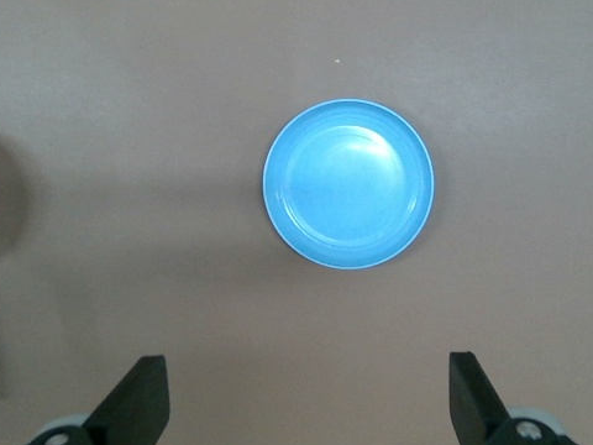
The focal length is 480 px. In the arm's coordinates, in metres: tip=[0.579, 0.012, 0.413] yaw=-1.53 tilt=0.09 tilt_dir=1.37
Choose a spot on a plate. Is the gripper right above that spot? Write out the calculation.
Plate: at (350, 169)
Where the gripper would land: (356, 205)
Error right in the picture: about -0.007 m
Error up in the picture: about 0.042 m
Picture right, in the arm's axes = (cos(yaw), sin(yaw)) = (cos(-1.53), sin(-1.53)) = (0.041, -0.999)
Picture up, in the arm's axes = (-sin(yaw), cos(yaw)) = (0.999, 0.041)
Move = error right * picture right + error up * picture up = -0.007 * (0.041, -0.999) + 0.042 * (0.999, 0.041) = (0.042, 0.009) m
Goal = tip + move = (0.579, 0.012) + (0.042, 0.009) = (0.621, 0.021) m
Distance to move = sqrt(0.042^2 + 0.009^2) = 0.043 m
Lined up (within 0.02 m)? 0.043 >= 0.02, so no
